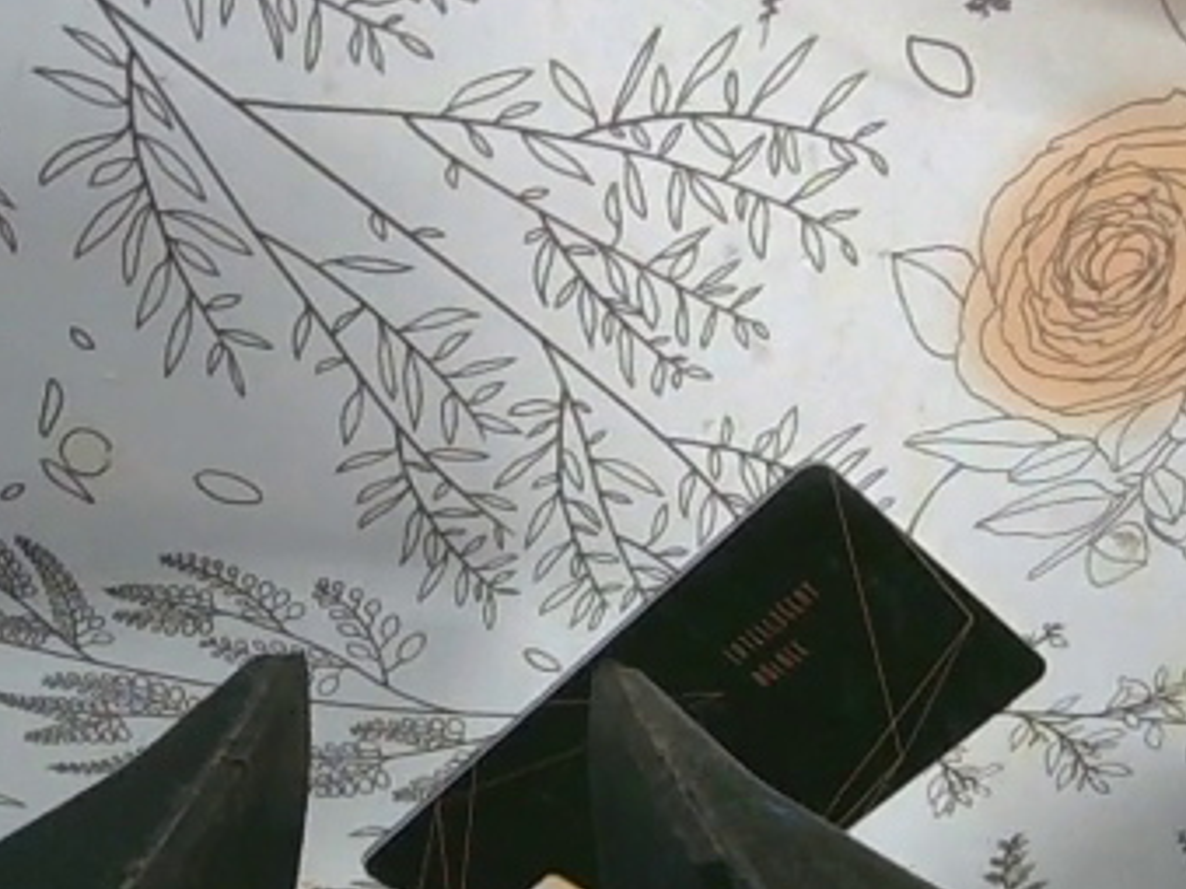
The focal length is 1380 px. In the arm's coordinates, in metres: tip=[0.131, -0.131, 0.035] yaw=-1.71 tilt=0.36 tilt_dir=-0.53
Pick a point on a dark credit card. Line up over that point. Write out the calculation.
Dark credit card: pixel (816, 638)
Where the gripper would land: (418, 579)
Error right in the image ≈ 0.053 m
Error up in the image ≈ -0.013 m
Image right, in the arm's axes = (cos(yaw), sin(yaw)) = (cos(-1.71), sin(-1.71)) = (-0.139, -0.990)
Image up, in the arm's axes = (-sin(yaw), cos(yaw)) = (0.990, -0.139)
Move = error right × image right + error up × image up = 0.053 × (-0.139, -0.990) + (-0.013) × (0.990, -0.139) = (-0.020, -0.051) m
New position = tip + move = (0.131, -0.131) + (-0.020, -0.051) = (0.111, -0.182) m
Distance to move = √((-0.020)² + (-0.051)²) = 0.055 m
Lined up already (within 0.02 m)? 0.055 ≥ 0.02, so no
